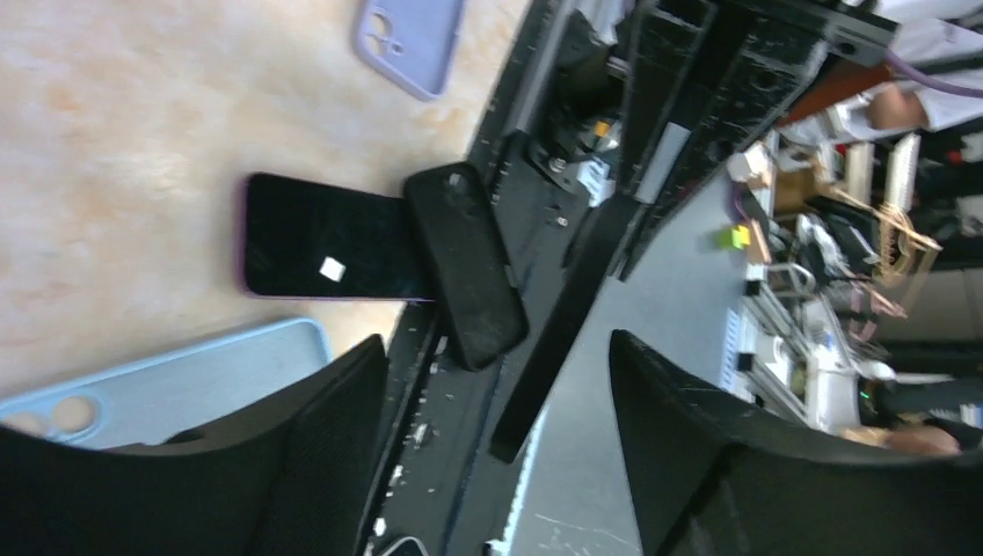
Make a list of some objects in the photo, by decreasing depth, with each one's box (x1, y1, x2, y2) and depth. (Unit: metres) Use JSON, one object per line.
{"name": "black phone case", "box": [403, 163, 527, 371], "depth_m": 0.372}
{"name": "lavender phone case", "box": [354, 0, 466, 101], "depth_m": 0.371}
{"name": "black smartphone", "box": [241, 174, 434, 301], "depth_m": 0.292}

